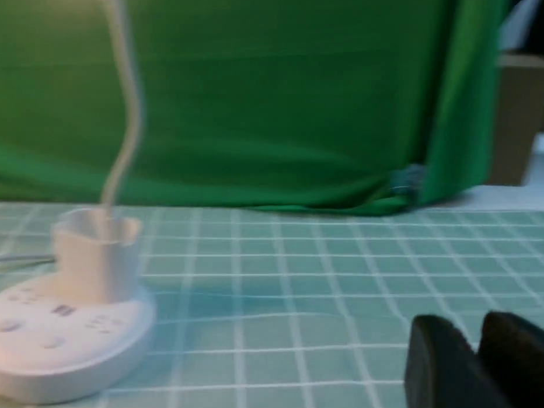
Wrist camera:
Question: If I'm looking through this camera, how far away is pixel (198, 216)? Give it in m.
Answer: 0.635 m.

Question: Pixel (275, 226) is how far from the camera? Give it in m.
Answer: I'd say 0.622 m.

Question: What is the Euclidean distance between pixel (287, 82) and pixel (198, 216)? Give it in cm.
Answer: Best guess: 19.0 cm.

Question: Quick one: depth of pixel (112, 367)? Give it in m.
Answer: Looks like 0.369 m.

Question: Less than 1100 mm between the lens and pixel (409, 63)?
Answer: yes

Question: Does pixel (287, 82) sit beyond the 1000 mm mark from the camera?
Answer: no

